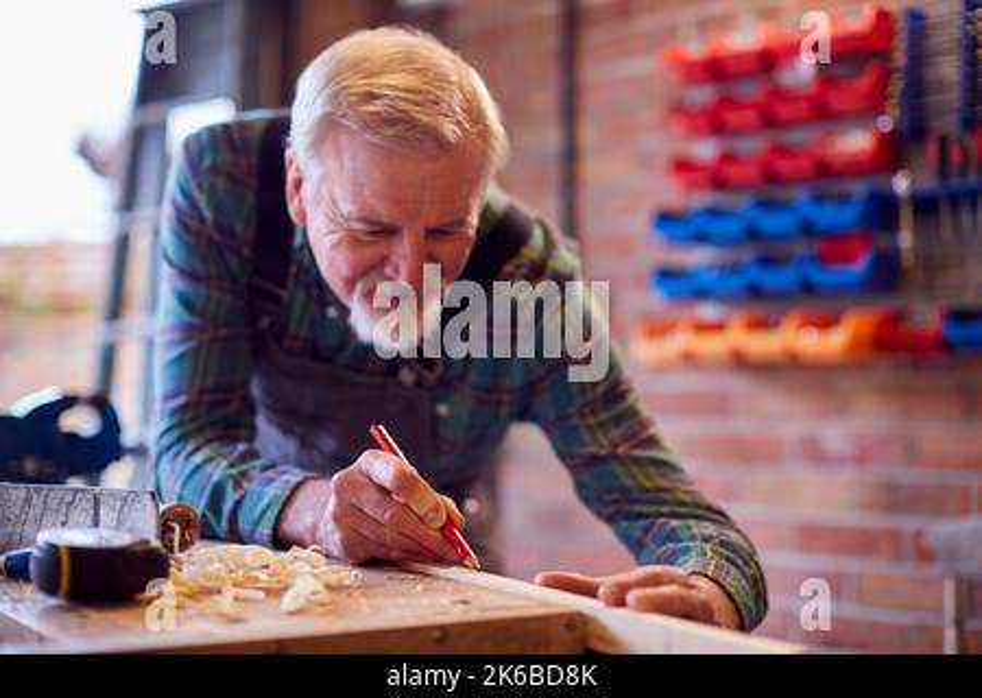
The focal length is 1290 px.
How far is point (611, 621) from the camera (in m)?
0.877
